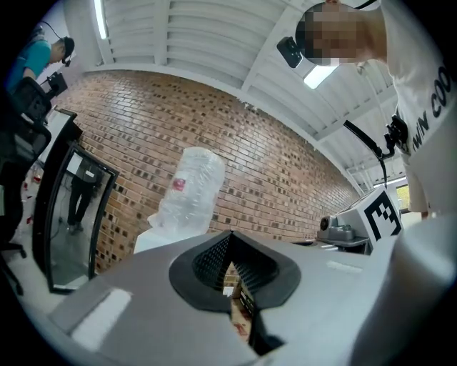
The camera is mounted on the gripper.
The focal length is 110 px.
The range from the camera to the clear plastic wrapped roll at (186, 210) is 41.7 cm.
